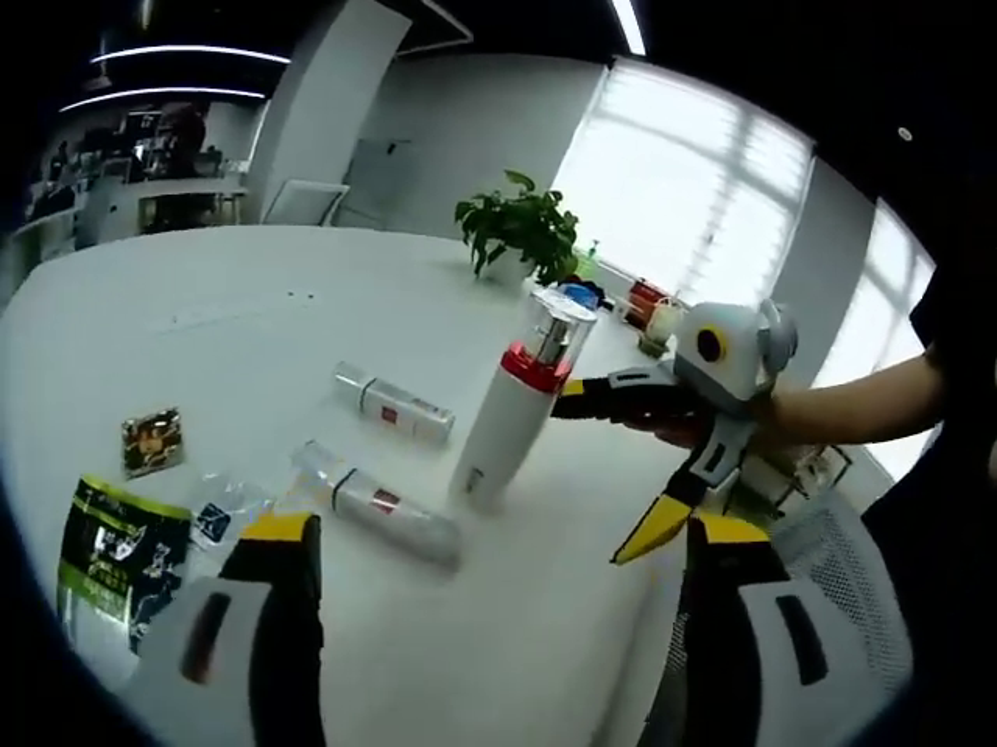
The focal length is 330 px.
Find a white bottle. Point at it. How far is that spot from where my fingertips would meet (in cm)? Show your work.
Where the fingertips would meet: pixel (498, 498), depth ~ 12.4 cm
White bottle: pixel (538, 361), depth ~ 18.6 cm
Ahead = object depth - fingertip depth = 18.6 - 12.4 = 6.2 cm
Right of the fingertips ~ 2.1 cm
Down from the fingertips ~ -5.6 cm
Total distance = sqrt(ahead**2 + right**2 + down**2) = sqrt(6.2**2 + 2.1**2 + (-5.6)**2) = 8.6 cm
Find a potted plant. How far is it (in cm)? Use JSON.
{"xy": [517, 234], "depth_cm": 80.6}
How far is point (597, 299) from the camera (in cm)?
119.1
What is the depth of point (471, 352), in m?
0.481
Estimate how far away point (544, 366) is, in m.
0.186
